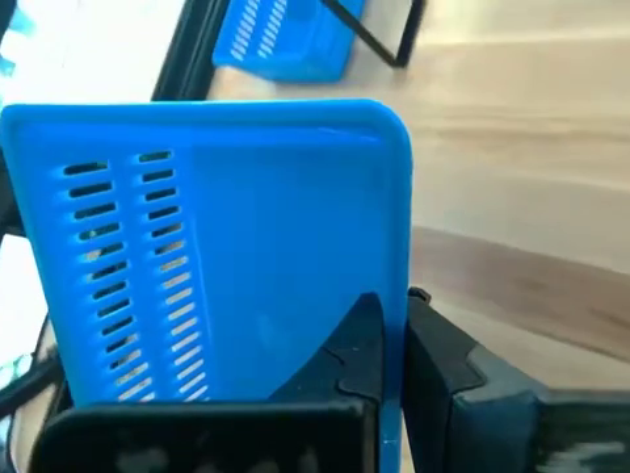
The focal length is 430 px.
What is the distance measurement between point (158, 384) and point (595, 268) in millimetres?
223

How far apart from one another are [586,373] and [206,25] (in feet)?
1.635

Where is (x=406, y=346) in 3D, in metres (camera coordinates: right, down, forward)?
(0.019, 0.022, 0.084)

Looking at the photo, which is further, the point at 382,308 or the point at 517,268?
the point at 517,268

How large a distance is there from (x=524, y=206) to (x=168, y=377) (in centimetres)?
21.5

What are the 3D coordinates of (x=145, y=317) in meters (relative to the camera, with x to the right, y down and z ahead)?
(-0.064, 0.031, 0.167)

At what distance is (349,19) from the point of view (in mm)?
291

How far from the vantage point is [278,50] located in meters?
0.416

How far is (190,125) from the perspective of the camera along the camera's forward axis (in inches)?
3.81

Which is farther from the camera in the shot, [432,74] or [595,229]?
[432,74]

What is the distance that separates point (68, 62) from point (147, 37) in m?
0.287

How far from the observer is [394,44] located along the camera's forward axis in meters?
0.343

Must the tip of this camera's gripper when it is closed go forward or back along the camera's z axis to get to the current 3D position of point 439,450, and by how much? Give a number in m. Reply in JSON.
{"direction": "back", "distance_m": 0.042}

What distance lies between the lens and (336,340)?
0.077m

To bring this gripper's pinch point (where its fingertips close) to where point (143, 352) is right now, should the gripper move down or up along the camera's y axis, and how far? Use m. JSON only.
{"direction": "down", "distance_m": 0.026}

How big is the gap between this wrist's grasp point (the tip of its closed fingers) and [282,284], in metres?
0.067

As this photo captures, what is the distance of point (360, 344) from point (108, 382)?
12.0 cm

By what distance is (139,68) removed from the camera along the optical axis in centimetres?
62.0

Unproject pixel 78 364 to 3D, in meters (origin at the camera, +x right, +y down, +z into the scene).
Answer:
(-0.079, 0.043, 0.148)

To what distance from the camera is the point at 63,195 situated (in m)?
0.139

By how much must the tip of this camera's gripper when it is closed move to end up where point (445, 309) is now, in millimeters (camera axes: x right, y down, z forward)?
(65, 28, 159)

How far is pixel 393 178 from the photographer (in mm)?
85

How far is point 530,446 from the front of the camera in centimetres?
4.0

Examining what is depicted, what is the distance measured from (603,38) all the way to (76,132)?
0.284 metres

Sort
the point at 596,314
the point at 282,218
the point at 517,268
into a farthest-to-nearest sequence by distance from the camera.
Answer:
the point at 517,268
the point at 596,314
the point at 282,218

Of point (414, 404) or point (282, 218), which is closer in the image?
point (414, 404)

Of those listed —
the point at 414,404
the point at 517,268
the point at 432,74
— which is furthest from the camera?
the point at 432,74
